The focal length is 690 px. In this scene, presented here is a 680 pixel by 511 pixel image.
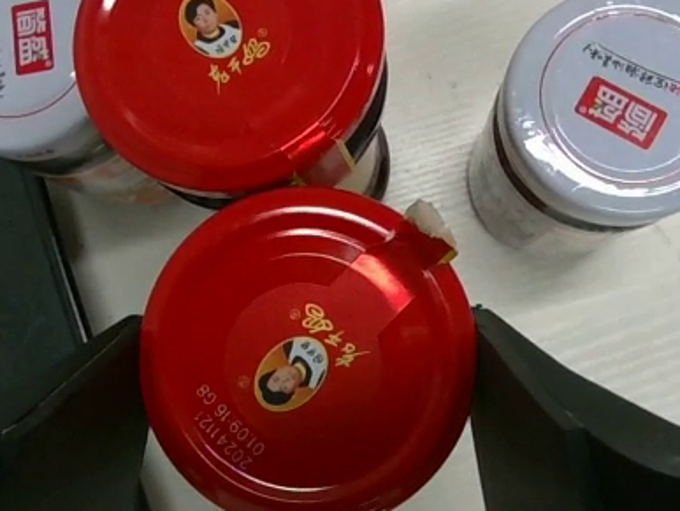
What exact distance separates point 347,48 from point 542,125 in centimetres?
6.1

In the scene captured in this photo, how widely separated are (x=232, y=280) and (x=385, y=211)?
0.031 meters

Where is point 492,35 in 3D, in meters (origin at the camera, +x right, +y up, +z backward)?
(0.061, 0.088, -0.274)

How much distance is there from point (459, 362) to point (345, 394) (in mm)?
21

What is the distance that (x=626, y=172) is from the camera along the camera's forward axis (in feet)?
0.559

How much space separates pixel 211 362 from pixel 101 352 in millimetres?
20

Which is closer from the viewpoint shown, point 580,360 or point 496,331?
point 496,331

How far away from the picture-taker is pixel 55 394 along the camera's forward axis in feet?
0.322

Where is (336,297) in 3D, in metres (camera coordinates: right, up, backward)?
(-0.001, -0.008, -0.125)

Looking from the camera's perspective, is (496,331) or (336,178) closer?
(496,331)

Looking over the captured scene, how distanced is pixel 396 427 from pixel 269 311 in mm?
31

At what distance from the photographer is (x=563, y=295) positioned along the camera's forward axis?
26.1 cm

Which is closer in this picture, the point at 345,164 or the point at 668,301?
the point at 345,164

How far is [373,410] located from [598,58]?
0.110m

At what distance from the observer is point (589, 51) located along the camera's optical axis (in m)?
0.174

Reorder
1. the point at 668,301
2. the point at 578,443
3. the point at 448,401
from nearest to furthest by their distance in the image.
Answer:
1. the point at 578,443
2. the point at 448,401
3. the point at 668,301

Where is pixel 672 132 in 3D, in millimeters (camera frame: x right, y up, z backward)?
(82, 30, -170)

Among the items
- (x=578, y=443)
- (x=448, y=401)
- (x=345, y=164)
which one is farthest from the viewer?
(x=345, y=164)

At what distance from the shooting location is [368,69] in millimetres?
140

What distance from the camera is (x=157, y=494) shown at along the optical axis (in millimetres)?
265

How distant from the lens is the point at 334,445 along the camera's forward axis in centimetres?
12.3

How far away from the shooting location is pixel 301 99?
0.457ft

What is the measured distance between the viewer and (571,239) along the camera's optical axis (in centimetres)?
20.9
